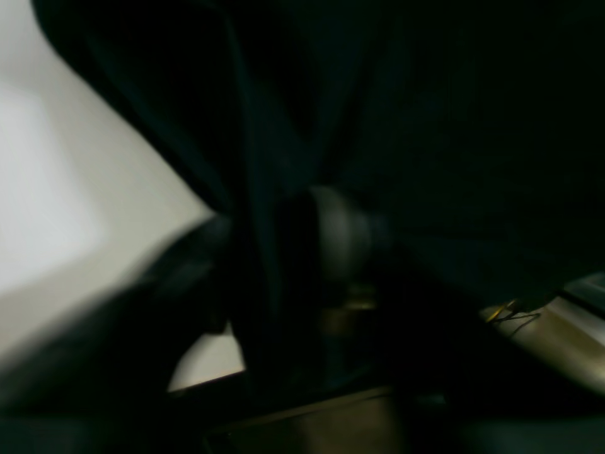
The spot at pixel column 110, row 106 sits eleven centimetres from the camera.
From the viewpoint of this photo, the spot at pixel column 93, row 94 is eleven centimetres away.
Of the spot at pixel column 62, row 250 and the spot at pixel column 31, row 22, nearest the camera position is the spot at pixel column 31, row 22.
From the look of it, the spot at pixel column 128, row 195 is twelve centimetres from the camera.
The estimated distance from the spot at pixel column 128, row 195 to the spot at pixel column 64, row 263 is four centimetres.
From the lens, the spot at pixel column 29, row 110 is about eleven centimetres away.
As the crow flies, the spot at pixel column 31, row 22 to the spot at pixel column 110, row 106 is four centimetres.
